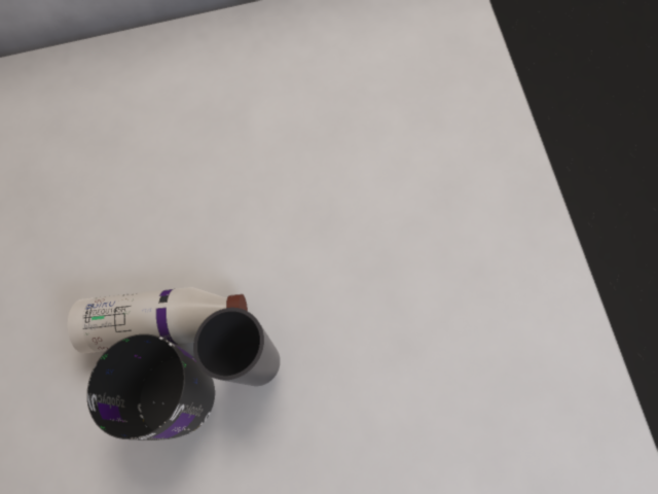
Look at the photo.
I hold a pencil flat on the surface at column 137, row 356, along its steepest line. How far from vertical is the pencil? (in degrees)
3 degrees
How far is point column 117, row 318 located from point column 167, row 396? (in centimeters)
9 cm
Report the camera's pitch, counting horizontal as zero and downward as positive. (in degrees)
66 degrees
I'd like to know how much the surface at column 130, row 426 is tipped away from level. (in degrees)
87 degrees
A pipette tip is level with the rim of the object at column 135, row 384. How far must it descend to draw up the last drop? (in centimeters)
8 cm
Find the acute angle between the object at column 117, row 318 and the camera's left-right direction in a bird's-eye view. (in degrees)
4 degrees
